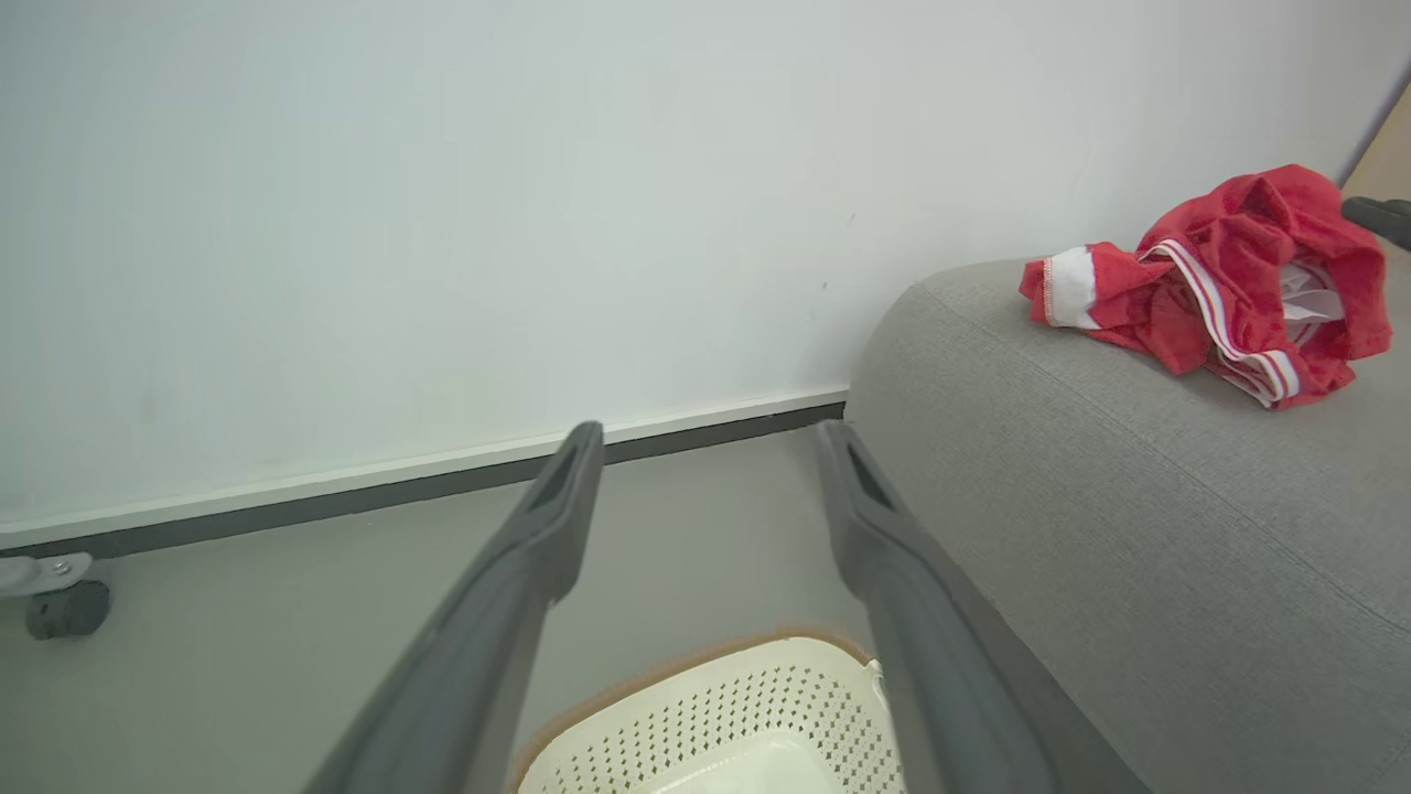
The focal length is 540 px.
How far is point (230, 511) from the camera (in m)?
0.571
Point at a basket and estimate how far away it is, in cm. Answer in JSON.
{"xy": [766, 720], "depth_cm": 49.5}
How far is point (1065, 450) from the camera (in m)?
0.445
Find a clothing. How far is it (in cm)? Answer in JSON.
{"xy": [1241, 296], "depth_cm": 39.5}
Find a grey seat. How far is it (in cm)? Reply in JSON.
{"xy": [1169, 522], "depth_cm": 38.3}
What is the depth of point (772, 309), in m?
0.715
